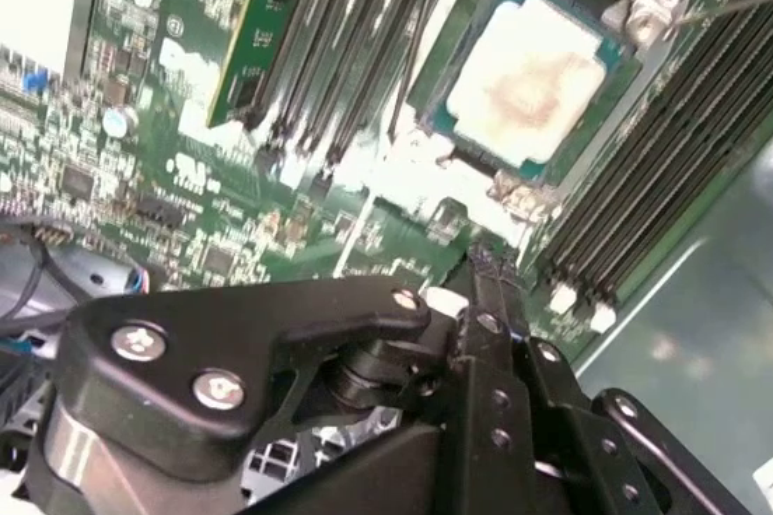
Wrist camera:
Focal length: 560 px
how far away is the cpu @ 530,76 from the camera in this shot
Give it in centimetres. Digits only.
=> 18.4
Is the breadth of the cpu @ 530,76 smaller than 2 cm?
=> no
